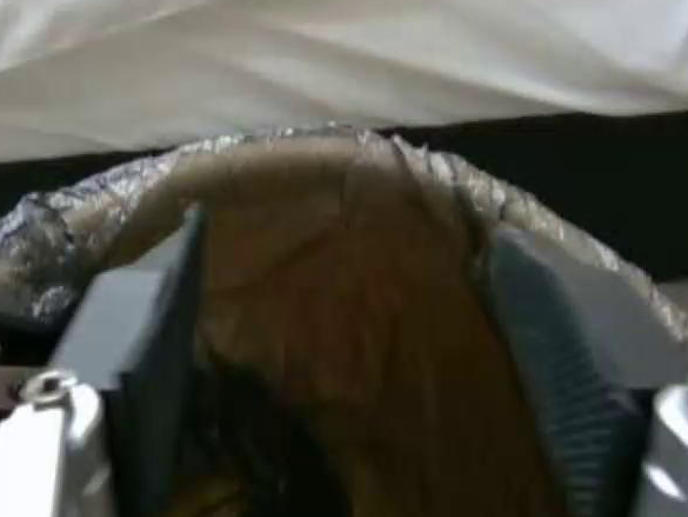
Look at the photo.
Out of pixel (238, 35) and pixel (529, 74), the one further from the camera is pixel (529, 74).
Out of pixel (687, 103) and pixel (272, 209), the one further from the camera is pixel (687, 103).
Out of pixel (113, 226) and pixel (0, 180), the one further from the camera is pixel (0, 180).
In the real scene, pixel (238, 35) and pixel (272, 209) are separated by 292 mm, point to point.
